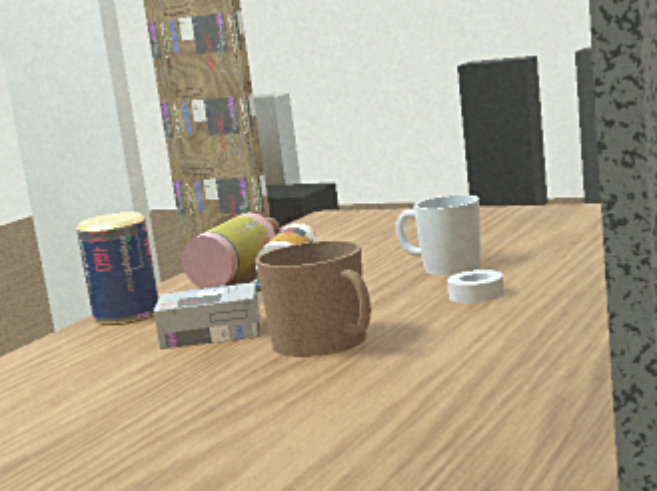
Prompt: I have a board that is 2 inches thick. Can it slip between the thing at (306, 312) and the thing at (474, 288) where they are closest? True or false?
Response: True

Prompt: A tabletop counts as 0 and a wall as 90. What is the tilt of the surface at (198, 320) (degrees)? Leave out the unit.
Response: 90

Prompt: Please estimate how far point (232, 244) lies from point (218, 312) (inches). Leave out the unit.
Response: 9

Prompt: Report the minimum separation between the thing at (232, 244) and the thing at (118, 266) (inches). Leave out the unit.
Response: 3

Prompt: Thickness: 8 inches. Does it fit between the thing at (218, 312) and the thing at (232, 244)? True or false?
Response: False

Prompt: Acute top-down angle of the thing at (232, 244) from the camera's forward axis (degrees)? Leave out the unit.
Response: 24

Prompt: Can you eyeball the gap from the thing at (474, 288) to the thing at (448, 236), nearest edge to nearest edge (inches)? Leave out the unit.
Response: 3

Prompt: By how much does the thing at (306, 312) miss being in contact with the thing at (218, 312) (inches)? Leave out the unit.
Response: 1

